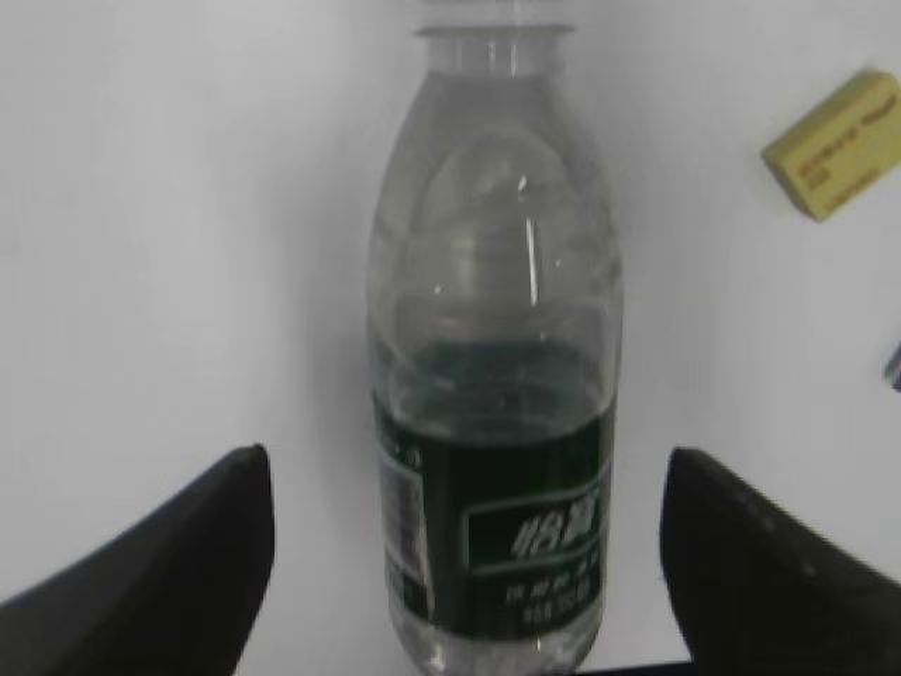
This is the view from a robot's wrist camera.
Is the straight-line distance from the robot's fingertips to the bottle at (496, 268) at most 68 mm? Yes.
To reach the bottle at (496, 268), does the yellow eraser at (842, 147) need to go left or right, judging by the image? Left.
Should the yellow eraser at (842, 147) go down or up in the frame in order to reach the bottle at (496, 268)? Down.
